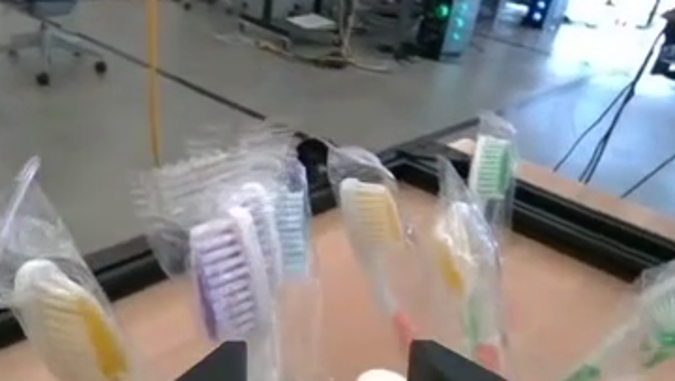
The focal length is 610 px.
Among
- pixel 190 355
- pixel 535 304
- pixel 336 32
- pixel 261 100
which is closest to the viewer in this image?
pixel 190 355

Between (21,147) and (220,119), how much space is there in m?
0.98

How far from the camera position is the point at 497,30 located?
5468 millimetres

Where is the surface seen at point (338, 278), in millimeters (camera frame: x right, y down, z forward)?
(0, 66, 449)

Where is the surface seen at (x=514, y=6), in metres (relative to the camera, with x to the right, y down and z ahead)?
(1.412, -1.474, 5.297)

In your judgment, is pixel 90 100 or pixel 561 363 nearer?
pixel 561 363

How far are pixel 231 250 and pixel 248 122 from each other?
299.1 cm

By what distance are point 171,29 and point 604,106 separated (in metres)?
3.01

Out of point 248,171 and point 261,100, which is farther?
point 261,100

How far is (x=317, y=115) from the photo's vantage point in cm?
330.7

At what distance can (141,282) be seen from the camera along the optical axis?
1.281ft

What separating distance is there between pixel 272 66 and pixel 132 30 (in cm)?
101.1

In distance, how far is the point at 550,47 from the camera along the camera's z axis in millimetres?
5287

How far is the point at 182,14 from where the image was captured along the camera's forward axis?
479.7 cm

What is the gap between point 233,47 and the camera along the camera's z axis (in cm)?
423.9

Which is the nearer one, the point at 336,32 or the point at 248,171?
the point at 248,171

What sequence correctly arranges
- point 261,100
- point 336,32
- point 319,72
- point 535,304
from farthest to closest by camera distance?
1. point 336,32
2. point 319,72
3. point 261,100
4. point 535,304

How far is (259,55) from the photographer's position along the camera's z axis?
414.4 centimetres

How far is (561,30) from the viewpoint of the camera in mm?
5428

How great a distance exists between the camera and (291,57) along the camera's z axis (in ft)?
13.75

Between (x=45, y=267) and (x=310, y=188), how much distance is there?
0.44m

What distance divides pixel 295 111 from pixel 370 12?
1.67m

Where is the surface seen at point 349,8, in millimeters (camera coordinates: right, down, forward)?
(64, -1232, 4339)
